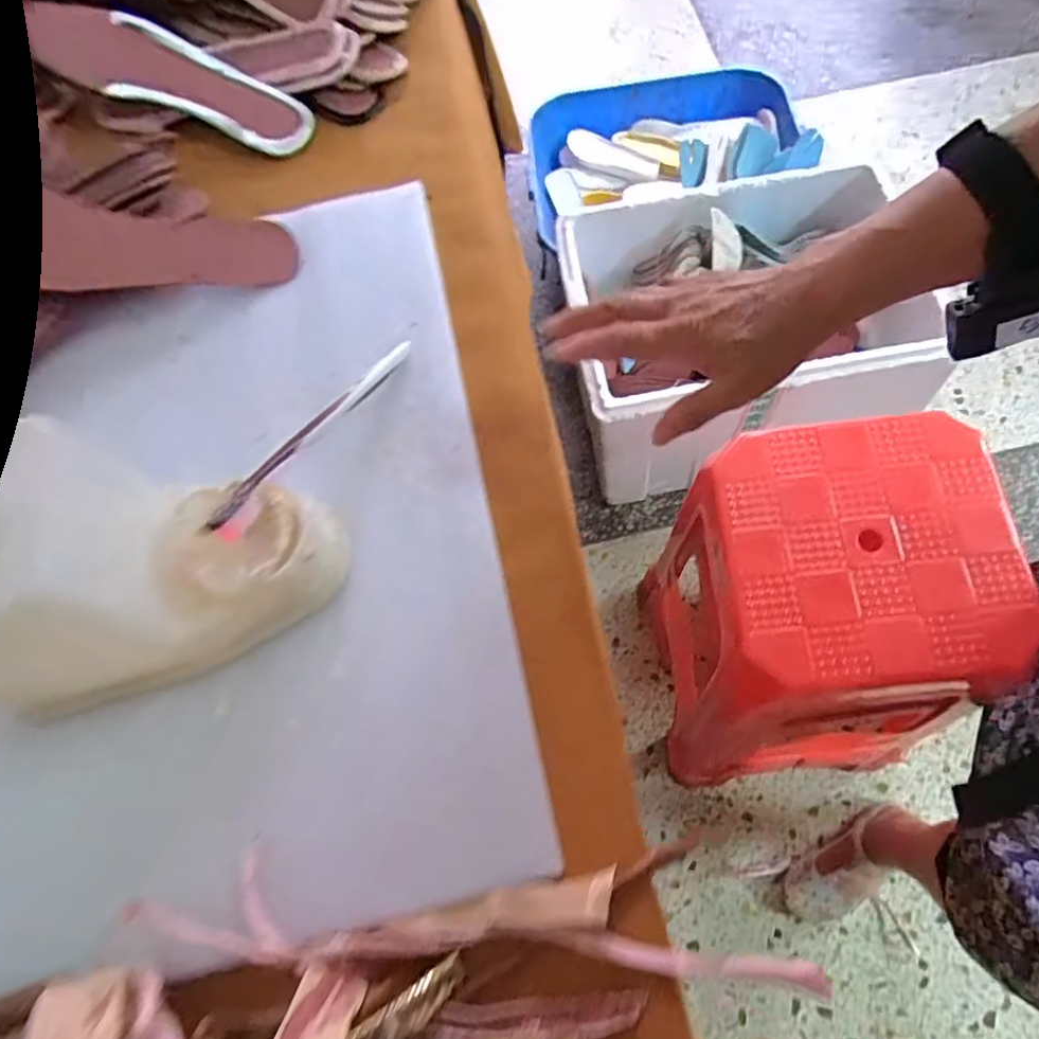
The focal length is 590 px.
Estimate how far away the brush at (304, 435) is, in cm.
36.2
